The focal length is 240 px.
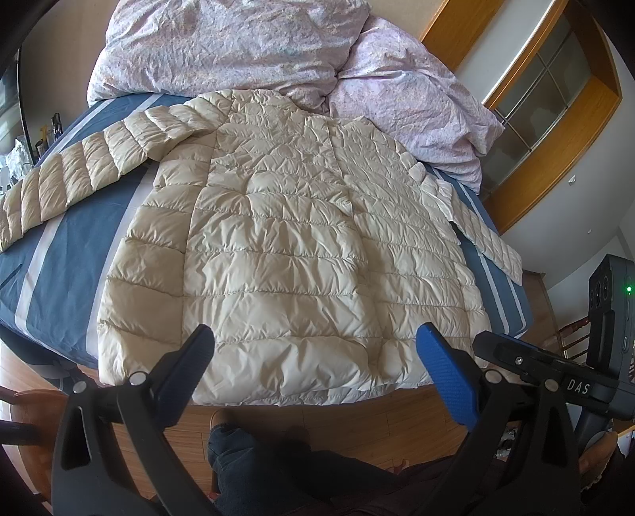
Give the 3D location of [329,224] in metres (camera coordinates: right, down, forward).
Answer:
(0.016, -0.045, 0.306)

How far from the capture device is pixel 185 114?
328 millimetres

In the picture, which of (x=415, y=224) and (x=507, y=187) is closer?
(x=415, y=224)

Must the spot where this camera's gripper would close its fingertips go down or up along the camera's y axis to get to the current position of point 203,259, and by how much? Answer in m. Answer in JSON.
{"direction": "up", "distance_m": 0.035}

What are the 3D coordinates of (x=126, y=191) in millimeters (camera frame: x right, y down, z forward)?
(-254, -91, 246)

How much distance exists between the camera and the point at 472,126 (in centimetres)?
56.7

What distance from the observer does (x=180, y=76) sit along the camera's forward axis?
1.202 feet

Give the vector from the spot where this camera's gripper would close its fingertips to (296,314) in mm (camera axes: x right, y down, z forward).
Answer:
(-18, 14, 86)

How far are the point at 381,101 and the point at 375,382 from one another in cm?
60.0

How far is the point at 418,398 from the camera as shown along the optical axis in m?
0.936

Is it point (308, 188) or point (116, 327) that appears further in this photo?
point (308, 188)

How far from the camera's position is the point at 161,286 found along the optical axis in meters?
0.195

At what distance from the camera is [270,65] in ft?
1.391

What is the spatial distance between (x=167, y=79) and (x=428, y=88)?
629 millimetres

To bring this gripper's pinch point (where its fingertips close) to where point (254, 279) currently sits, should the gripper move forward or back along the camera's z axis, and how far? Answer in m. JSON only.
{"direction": "forward", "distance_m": 0.095}

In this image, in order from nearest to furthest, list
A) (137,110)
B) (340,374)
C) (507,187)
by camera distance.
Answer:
(340,374) → (137,110) → (507,187)

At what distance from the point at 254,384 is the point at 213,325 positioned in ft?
0.205

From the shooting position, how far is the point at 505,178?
4.446ft

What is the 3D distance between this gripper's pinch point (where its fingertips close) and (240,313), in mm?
99

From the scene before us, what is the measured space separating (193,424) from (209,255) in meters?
0.768

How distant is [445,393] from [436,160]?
0.696 metres

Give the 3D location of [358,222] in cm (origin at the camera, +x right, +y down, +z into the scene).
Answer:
(5.9, -5.2, 33.6)

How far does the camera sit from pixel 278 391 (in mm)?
183

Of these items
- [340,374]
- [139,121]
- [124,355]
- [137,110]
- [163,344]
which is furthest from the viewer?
[137,110]

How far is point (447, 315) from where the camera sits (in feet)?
0.998

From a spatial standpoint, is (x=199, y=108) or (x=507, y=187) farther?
(x=507, y=187)

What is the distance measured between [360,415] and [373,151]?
0.925m
